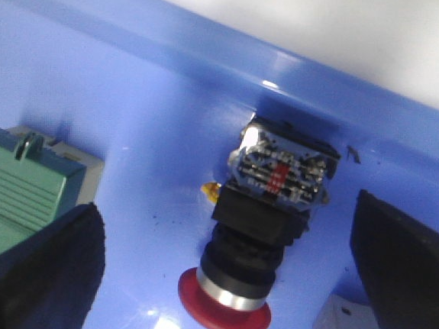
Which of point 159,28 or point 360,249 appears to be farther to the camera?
point 159,28

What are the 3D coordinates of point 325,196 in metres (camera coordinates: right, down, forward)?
(0.037, 0.011, 0.132)

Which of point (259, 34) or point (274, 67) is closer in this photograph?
point (274, 67)

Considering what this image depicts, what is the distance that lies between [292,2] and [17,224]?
143 millimetres

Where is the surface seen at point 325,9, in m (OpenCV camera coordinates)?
(0.042, -0.062, 0.146)

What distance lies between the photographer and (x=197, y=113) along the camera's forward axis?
0.163 m

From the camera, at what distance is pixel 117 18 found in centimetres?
13.4

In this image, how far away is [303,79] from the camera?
123mm

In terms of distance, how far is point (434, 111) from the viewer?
0.117 m

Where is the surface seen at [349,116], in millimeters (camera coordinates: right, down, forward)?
(44, -16, 124)

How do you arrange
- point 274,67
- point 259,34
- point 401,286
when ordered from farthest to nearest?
point 259,34 → point 274,67 → point 401,286

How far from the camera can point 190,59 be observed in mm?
140

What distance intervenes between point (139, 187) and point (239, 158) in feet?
0.208

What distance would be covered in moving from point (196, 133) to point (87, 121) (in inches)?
2.04

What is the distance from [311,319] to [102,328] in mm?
104

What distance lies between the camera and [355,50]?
5.78 inches

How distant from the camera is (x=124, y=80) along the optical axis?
16.7 centimetres

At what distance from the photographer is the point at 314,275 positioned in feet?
0.553

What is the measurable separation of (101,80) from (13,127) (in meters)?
0.045

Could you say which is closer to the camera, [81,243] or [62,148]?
[81,243]

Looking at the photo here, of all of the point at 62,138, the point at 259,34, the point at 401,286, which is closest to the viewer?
the point at 401,286

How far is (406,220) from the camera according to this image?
0.085 meters

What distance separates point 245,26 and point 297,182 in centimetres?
6.8
